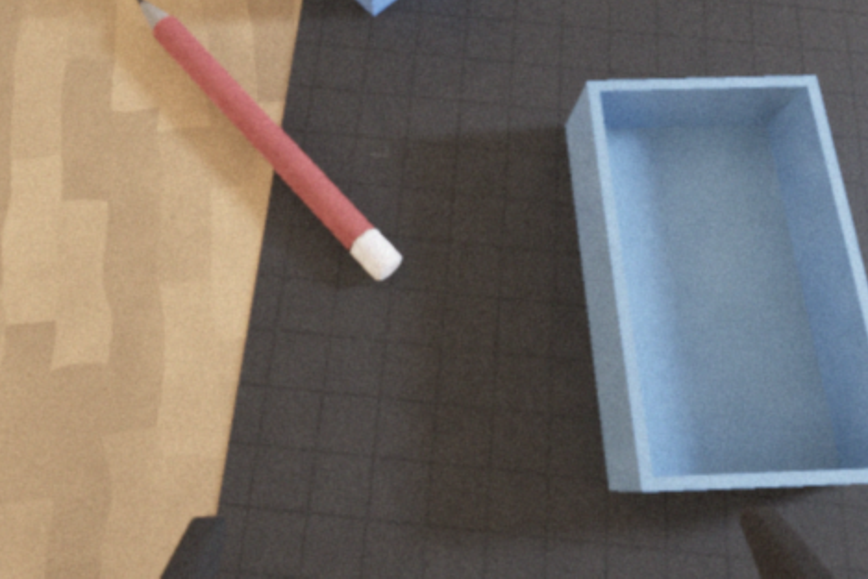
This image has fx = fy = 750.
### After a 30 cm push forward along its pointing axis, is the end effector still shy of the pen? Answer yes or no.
no

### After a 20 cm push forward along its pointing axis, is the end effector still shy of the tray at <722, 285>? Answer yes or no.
no

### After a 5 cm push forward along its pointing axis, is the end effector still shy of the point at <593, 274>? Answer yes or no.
yes

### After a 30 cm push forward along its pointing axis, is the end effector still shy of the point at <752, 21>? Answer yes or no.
no

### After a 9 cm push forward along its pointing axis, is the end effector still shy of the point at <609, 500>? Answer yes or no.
no

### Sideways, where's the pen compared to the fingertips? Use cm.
Looks like 5.3 cm left.

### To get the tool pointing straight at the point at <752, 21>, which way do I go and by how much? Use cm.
Move 11.0 cm right and 3.8 cm up to align with the point at <752, 21>.

